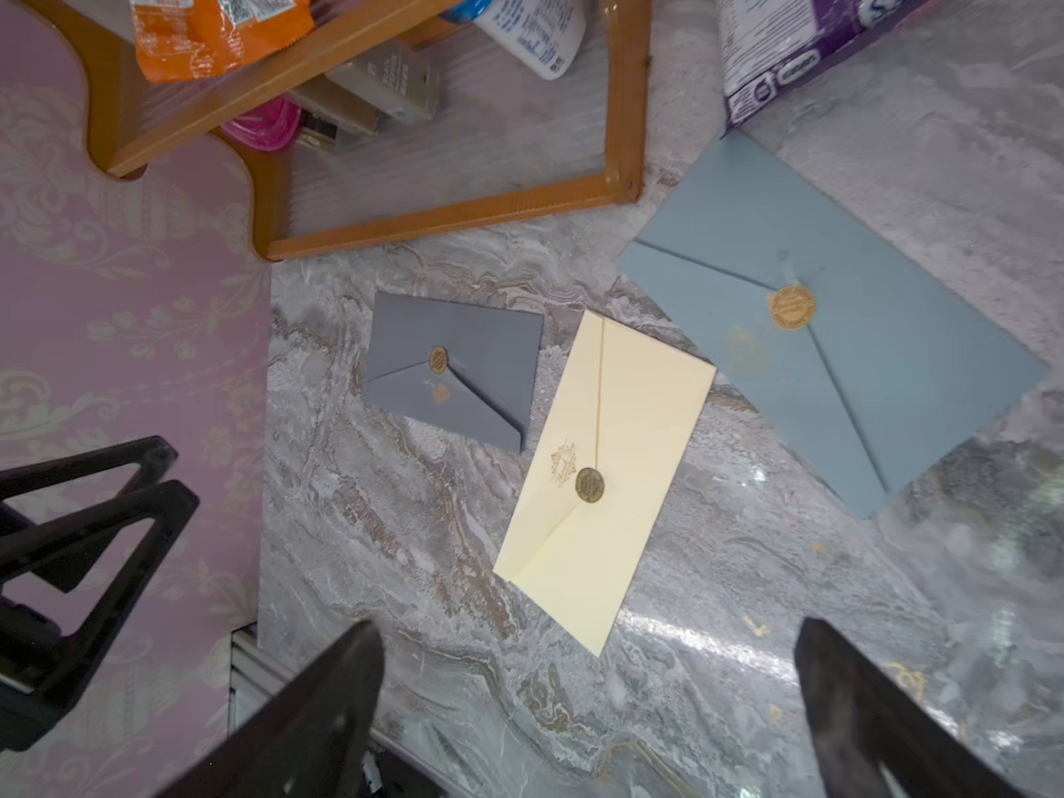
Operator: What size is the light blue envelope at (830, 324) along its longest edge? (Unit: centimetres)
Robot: 21.9 cm.
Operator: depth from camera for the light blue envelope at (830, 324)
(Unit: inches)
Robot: 10.4 in.
